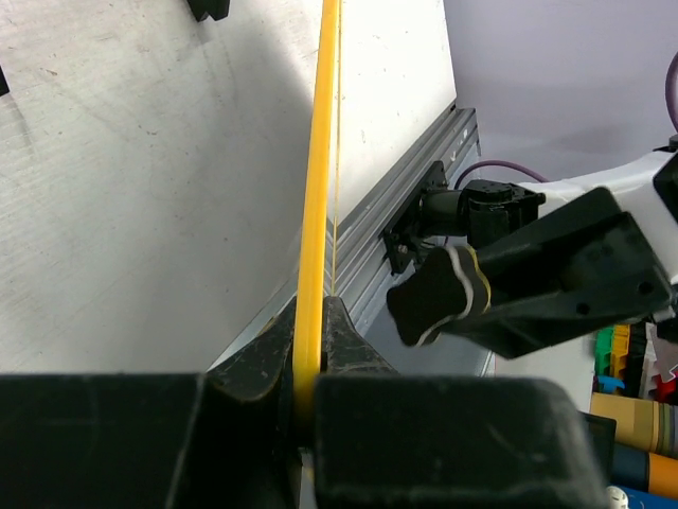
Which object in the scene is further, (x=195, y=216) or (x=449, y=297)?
(x=195, y=216)

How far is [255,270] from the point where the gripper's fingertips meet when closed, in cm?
19.0

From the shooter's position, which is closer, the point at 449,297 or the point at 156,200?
the point at 449,297

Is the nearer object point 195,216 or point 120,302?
point 120,302

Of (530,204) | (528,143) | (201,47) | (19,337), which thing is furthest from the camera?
(528,143)

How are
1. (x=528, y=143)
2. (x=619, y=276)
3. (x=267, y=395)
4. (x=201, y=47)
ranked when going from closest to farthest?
(x=267, y=395)
(x=619, y=276)
(x=201, y=47)
(x=528, y=143)

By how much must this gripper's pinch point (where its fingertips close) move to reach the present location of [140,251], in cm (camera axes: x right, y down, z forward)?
(-11.0, -2.1, 10.0)

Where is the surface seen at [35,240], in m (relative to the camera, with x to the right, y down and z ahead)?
(-0.146, -0.009, 0.203)

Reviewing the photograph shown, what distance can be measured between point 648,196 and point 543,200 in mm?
243

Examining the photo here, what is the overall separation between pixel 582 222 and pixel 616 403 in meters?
2.62

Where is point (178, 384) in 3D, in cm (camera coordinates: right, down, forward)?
(-1.3, 1.1, 3.6)

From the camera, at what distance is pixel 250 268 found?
326 millimetres

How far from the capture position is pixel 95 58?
0.724ft

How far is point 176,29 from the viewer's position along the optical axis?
258 millimetres

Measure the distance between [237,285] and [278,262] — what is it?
47 millimetres

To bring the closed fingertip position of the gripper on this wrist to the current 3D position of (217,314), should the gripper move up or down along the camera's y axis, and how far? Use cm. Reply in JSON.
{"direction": "down", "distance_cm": 2.4}

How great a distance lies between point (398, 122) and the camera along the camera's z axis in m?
0.52

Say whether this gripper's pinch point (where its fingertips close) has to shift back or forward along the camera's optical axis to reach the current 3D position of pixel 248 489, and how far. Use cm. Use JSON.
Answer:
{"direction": "back", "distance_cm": 8.9}

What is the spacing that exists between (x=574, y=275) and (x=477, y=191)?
0.25m

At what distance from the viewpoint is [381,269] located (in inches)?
20.04

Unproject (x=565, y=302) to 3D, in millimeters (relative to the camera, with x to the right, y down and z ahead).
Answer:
(134, 25, 236)

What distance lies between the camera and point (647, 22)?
56.0 cm

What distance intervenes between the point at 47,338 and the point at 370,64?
0.40 meters

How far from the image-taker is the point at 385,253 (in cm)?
51.5

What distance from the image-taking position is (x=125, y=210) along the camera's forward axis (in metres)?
0.24

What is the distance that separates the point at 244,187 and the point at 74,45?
0.14m

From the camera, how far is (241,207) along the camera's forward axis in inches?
12.35
